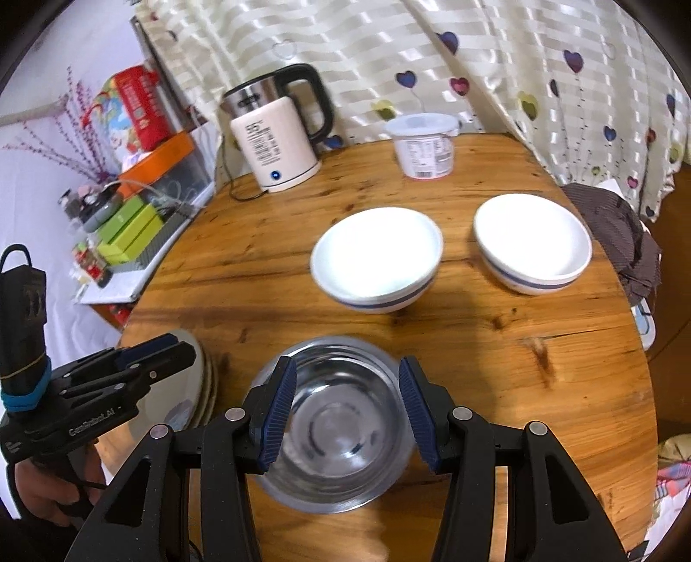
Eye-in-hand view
Input: Work out how far point x=283, y=108 is from the camera's viewpoint.
Output: Point x=283, y=108 sits about 39.2 cm away.
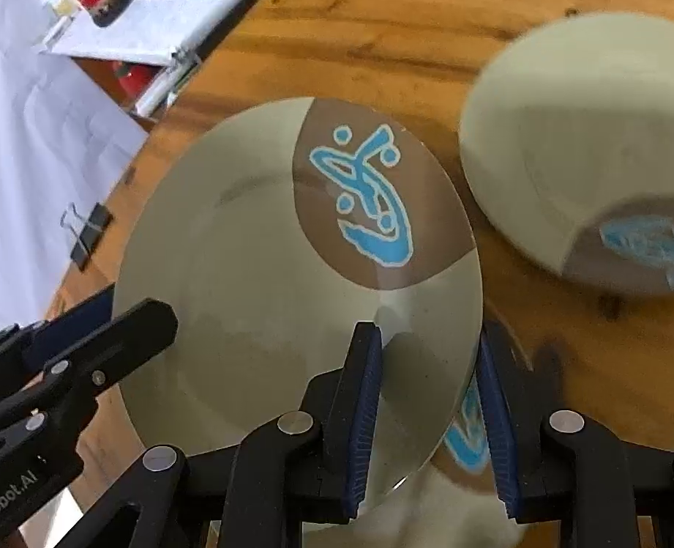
Input: Work out how far point x=159, y=338 is from the camera's viewpoint.
Output: Point x=159, y=338 sits about 15.7 cm away.
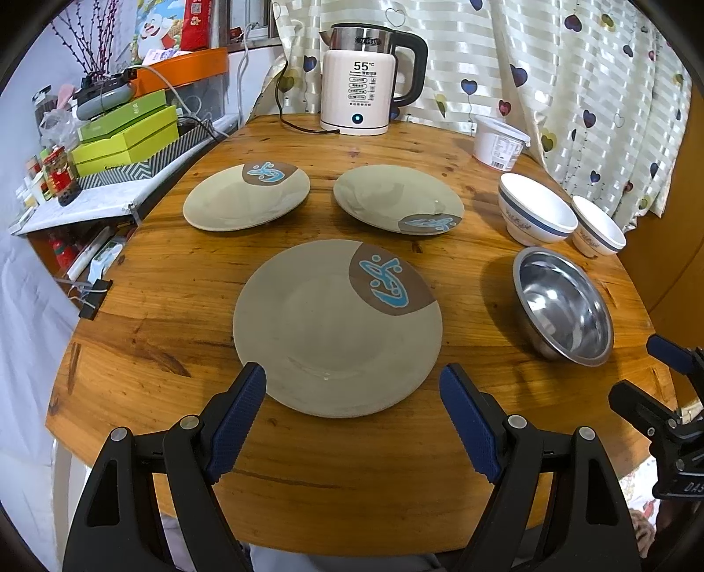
Input: Work out how far point x=288, y=466 is from the camera's viewpoint.
Output: Point x=288, y=466 sits about 13.4 cm away.
